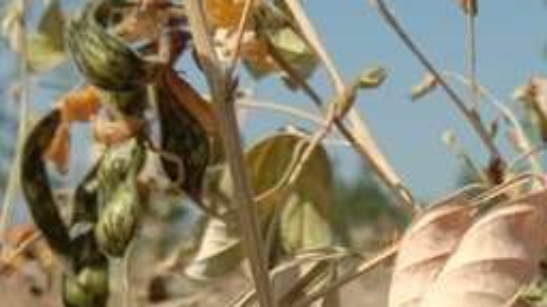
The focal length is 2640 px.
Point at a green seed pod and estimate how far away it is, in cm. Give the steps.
Position in the image: (43, 183)
Opposite edges: (39, 119), (56, 252)
Apparent span = sqrt((56 - 39)^2 + (252 - 119)^2) = 134 px
Physical span: about 3.0 cm
Depth = focal length * physical span / apparent span = 2640 * 3.0 / 134 = 59.1 cm
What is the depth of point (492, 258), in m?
0.51
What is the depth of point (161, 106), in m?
0.56
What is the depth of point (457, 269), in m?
0.51
